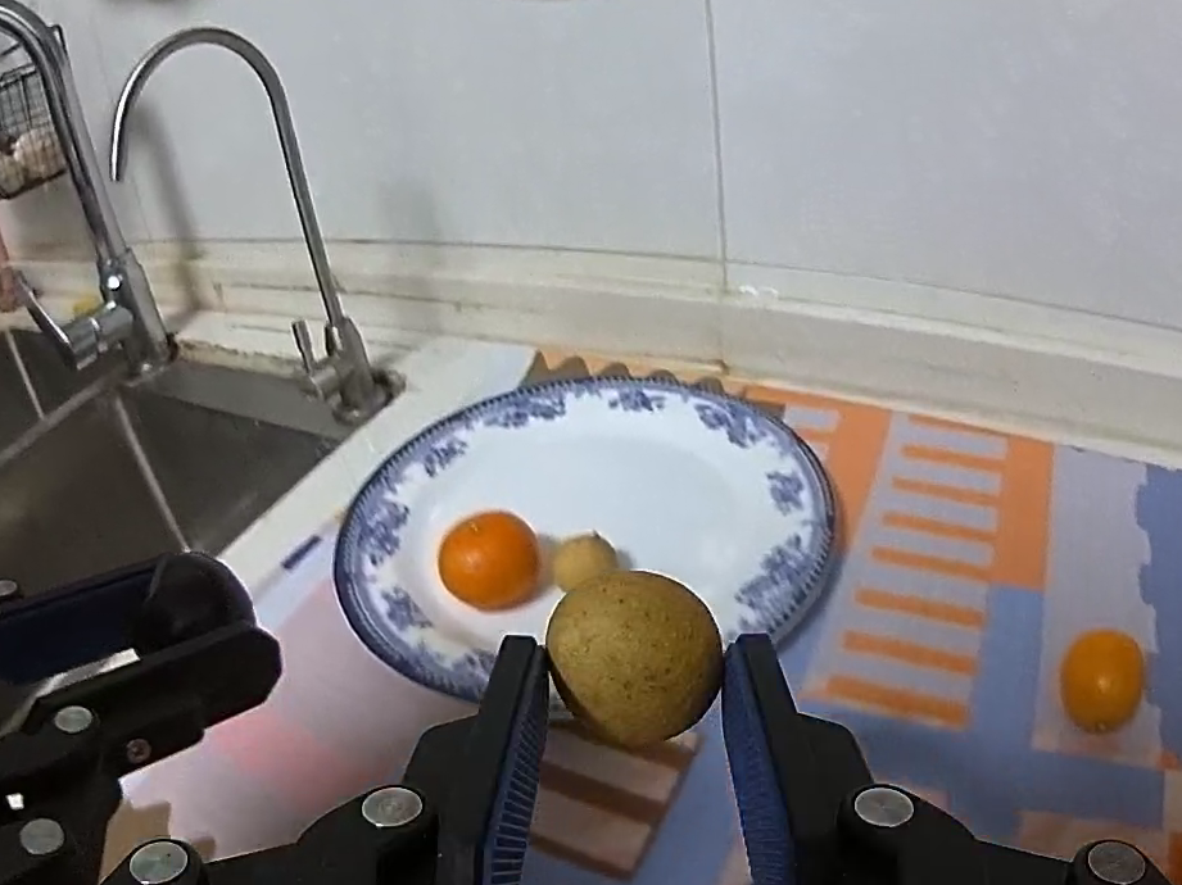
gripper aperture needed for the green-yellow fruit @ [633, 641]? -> 2.5 cm
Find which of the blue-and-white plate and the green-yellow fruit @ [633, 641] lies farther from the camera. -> The blue-and-white plate
